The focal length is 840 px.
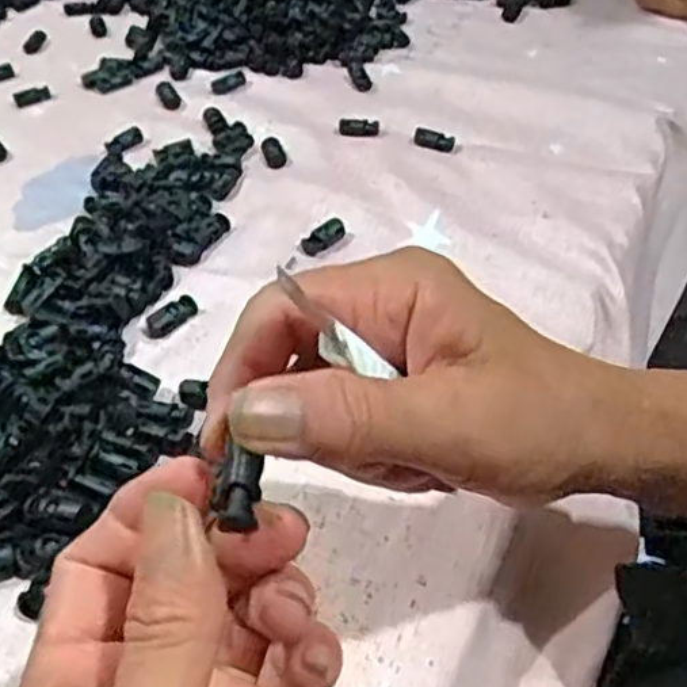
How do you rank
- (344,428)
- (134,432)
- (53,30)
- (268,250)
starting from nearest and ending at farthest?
(344,428) < (134,432) < (268,250) < (53,30)

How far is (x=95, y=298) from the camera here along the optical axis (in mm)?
454

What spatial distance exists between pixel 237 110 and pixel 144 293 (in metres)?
0.197

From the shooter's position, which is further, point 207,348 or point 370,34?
point 370,34

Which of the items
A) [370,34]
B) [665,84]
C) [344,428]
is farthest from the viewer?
[370,34]

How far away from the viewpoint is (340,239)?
0.490 m

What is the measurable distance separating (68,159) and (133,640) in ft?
1.524

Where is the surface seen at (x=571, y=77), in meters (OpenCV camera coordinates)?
(0.164, -0.191, 0.588)

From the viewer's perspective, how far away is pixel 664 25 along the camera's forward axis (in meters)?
0.629

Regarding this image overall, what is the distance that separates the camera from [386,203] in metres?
0.500

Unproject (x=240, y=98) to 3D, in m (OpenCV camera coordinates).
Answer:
(-0.075, -0.179, 0.610)

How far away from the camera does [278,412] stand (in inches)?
8.37

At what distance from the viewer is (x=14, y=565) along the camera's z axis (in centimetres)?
35.3

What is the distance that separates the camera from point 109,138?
1.944ft

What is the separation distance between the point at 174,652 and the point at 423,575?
0.541 ft

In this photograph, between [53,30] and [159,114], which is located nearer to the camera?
[159,114]

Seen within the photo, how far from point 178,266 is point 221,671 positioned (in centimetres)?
29.1

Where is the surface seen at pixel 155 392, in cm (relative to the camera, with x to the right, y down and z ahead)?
(-9.1, 2.3, 41.4)

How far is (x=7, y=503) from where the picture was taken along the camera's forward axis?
36.5 cm

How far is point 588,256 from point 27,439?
0.295 metres

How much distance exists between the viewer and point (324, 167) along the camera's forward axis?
1.758 feet

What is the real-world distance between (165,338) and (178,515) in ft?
0.830

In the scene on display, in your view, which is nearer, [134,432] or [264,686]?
[264,686]
